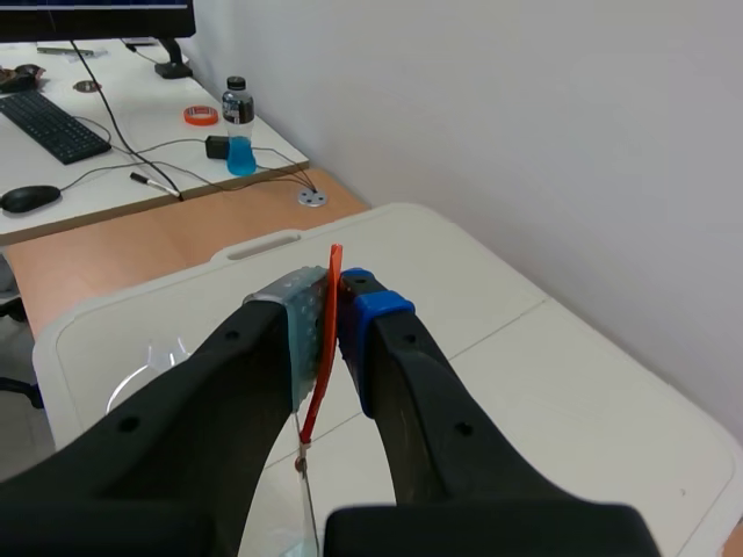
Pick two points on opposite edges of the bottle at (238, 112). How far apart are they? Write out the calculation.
Physical size ≈ 22.2 cm
Endpoints: (237, 76), (241, 175)
Apparent size = √((241 − 237)² + (175 − 76)²) = 99 px
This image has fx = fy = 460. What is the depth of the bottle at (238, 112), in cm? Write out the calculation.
Depth = focal length × physical size ÷ apparent size = 460 × 22.2 ÷ 99 = 103.2 cm
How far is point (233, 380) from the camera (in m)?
0.08
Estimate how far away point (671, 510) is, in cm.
41.7
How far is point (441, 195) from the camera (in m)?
0.87
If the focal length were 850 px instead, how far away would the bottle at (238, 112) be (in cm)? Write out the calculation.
Depth = focal length × physical size ÷ apparent size = 850 × 22.2 ÷ 99 = 190.6 cm
